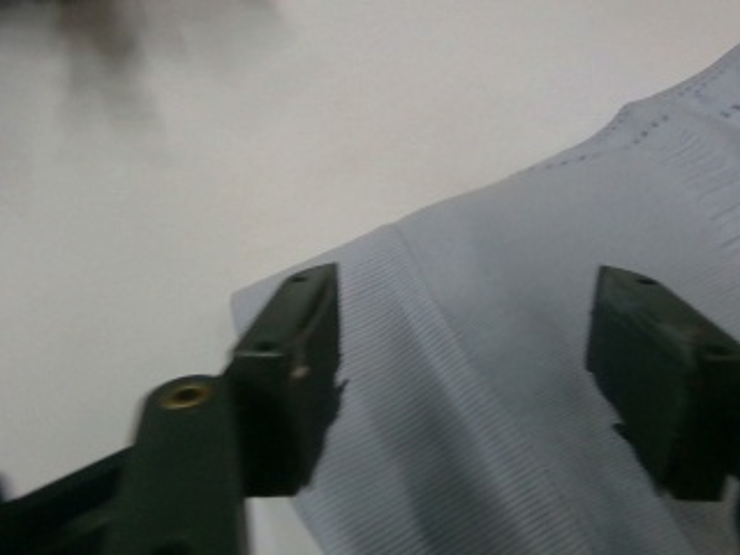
Give the depth of the surface at <625, 223> relative to the camera.
(A) 15 centimeters
(B) 8 centimeters
(A) 15 centimeters
Estimate the distance from the camera to the surface at <551, 341>.
(A) 13 centimeters
(B) 79 centimeters
(C) 23 centimeters
(D) 43 centimeters
(A) 13 centimeters
Work out how far the surface at <551, 341> is from the surface at <223, 417>.
(A) 4 centimeters
(B) 9 centimeters
(C) 2 centimeters
(B) 9 centimeters
What depth does the camera see the surface at <100, 102> at?
(A) 17 centimeters
(B) 7 centimeters
(C) 27 centimeters
(D) 11 centimeters
(C) 27 centimeters
Depth-wise, the surface at <523, 361> or the surface at <283, 195>: which comes first?
(A) the surface at <283, 195>
(B) the surface at <523, 361>
(B) the surface at <523, 361>
